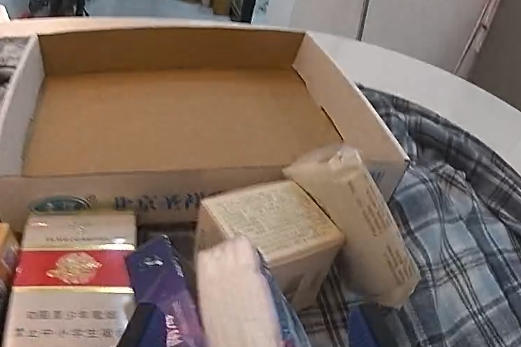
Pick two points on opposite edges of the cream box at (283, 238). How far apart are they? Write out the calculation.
True span ≈ 6.1 cm
Endpoints: (213, 196), (330, 266)
Apparent span = √((330 - 213)² + (266 - 196)²) = 136 px
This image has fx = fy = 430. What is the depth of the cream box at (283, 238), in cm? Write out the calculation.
Distance from the camera = focal length × true span / apparent span = 430 × 6.1 / 136 = 19.3 cm
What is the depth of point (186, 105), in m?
0.321
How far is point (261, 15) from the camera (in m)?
2.551
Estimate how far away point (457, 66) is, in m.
1.786
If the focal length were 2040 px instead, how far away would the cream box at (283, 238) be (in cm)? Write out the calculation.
Distance from the camera = focal length × true span / apparent span = 2040 × 6.1 / 136 = 91.5 cm
